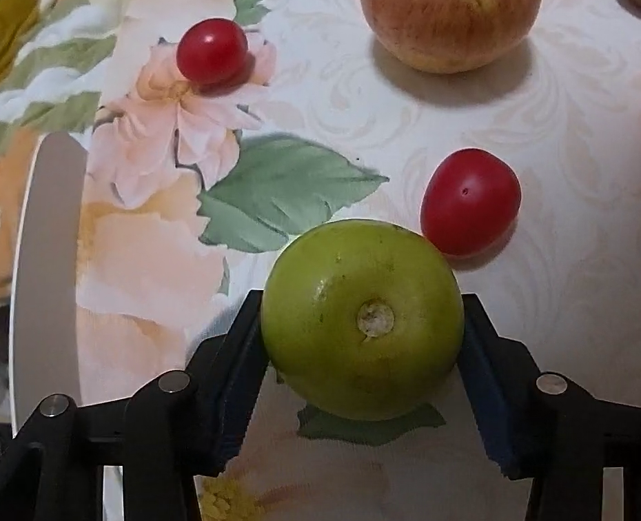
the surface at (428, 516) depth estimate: 11.2 centimeters
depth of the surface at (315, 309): 8.8 centimeters
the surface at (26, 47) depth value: 54.0 centimeters
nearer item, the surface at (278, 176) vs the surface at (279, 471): the surface at (279, 471)
